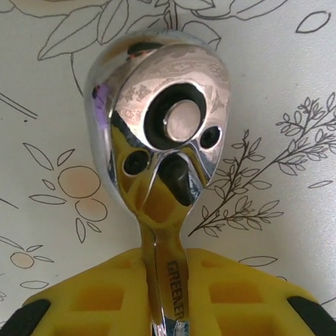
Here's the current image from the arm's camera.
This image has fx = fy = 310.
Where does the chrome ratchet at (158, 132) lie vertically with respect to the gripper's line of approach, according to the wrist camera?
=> 1.9 in up
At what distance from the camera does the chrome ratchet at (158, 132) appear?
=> 2.4 in
